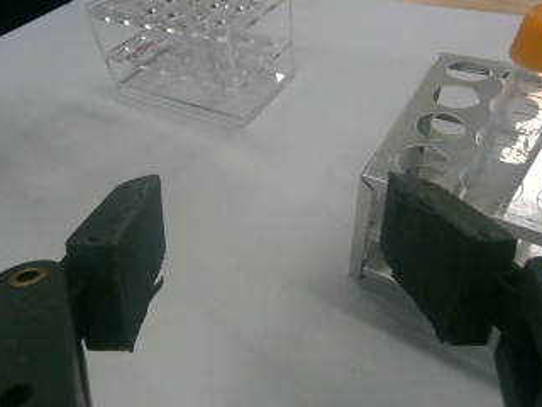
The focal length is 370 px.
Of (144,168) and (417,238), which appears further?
(144,168)

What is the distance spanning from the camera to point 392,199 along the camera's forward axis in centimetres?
9.9

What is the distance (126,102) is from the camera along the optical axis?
32.9cm

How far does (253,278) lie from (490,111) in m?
0.13

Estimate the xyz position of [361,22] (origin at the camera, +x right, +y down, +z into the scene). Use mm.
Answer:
(93, -187, 386)

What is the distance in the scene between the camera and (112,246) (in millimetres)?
67

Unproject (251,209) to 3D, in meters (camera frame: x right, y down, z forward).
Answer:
(-0.013, 0.004, 0.232)

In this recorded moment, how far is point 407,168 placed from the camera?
0.14m

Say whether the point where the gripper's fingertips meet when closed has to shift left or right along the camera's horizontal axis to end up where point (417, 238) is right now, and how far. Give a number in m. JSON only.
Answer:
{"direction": "right", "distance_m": 0.033}

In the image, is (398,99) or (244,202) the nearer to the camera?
(244,202)

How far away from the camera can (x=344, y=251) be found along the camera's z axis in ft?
0.68

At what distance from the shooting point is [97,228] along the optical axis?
7.2cm

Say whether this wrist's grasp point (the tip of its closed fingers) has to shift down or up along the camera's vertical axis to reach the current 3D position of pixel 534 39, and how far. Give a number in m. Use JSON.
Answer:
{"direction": "up", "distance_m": 0.048}

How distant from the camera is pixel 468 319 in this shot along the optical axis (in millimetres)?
76

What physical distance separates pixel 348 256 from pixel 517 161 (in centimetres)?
10.1

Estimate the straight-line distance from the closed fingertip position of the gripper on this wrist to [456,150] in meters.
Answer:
0.08

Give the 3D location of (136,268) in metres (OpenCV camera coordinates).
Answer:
(-0.029, 0.014, 0.078)

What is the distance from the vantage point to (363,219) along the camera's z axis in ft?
0.52

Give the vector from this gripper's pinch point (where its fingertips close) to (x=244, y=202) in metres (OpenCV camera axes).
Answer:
(-0.018, -0.007, 0.123)

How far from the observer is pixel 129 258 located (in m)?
0.07

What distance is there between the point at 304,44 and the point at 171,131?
0.17m

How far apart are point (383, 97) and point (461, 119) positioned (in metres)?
0.15

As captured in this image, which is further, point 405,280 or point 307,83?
point 307,83

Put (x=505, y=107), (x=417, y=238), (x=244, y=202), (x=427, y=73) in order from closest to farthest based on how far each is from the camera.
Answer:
(x=417, y=238), (x=505, y=107), (x=427, y=73), (x=244, y=202)

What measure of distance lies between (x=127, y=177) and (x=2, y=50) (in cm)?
33.6

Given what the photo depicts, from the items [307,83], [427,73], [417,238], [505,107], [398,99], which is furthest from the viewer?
[307,83]

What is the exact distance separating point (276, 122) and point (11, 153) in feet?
0.73
